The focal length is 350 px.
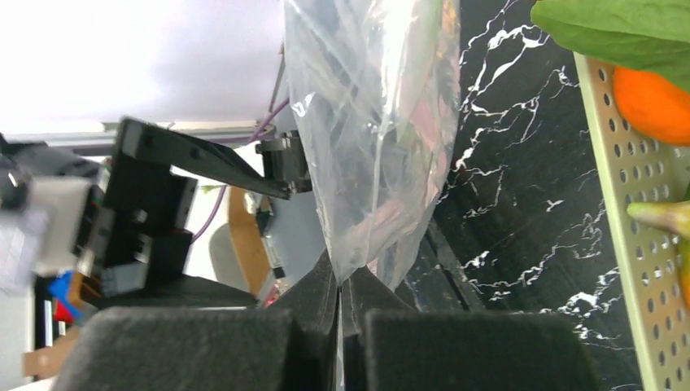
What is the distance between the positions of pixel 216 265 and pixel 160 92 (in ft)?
3.097

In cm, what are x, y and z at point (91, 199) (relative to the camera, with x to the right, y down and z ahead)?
(-16.5, 0.1, 22.6)

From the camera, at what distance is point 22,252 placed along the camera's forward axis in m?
0.188

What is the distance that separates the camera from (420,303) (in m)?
0.475

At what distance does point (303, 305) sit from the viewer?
78mm

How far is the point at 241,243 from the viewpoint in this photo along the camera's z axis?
4.779 ft

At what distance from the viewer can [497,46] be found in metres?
0.330

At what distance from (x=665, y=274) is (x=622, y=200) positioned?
0.180ft

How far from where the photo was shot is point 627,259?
0.193m

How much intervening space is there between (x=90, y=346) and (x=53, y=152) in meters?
0.326

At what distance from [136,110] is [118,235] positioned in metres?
0.576

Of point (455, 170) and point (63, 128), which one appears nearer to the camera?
point (455, 170)

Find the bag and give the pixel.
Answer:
[369, 122]

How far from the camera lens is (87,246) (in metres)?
0.226

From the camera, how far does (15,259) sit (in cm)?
18.7

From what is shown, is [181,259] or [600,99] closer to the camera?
[600,99]

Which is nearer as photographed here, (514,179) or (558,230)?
(558,230)

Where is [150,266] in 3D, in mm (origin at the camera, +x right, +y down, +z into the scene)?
(-136, 47, 243)
